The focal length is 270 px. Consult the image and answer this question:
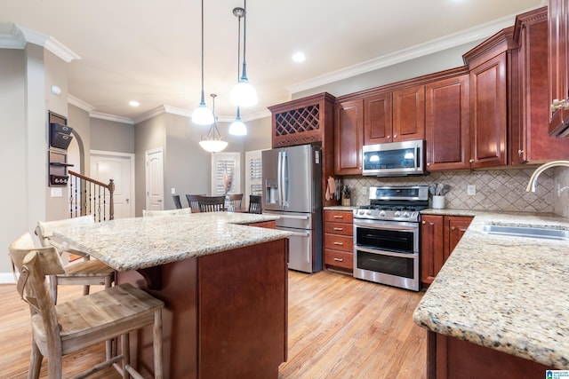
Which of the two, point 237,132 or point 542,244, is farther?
point 237,132

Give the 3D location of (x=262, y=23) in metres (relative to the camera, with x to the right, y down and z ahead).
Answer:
(-0.23, -1.76, 2.84)

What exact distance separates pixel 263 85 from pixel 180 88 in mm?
1451

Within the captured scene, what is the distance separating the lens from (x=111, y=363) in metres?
1.53

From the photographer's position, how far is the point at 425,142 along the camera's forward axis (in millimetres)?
3121

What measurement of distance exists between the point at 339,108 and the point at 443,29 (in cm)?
143

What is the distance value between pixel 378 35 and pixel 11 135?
4.43 metres

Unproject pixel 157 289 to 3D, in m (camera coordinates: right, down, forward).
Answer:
(-0.65, 0.52, 1.38)

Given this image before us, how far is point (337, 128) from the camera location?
3830mm

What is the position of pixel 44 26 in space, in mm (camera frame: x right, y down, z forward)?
(-2602, -1777, 2916)

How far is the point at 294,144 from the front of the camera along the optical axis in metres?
4.01

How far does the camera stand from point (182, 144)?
5.80m

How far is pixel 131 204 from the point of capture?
257 inches

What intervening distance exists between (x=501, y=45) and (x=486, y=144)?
89 cm

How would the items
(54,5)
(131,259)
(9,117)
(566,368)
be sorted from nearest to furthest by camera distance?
(566,368) < (131,259) < (54,5) < (9,117)

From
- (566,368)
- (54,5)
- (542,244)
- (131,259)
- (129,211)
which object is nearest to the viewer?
(566,368)

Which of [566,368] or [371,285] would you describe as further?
[371,285]

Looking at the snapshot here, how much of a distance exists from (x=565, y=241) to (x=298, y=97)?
3.95 m

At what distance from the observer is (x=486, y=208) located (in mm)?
2998

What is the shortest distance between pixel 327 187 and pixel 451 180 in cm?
150

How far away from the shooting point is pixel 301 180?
143 inches

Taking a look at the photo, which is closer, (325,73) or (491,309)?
(491,309)

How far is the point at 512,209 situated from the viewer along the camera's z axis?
2.86m
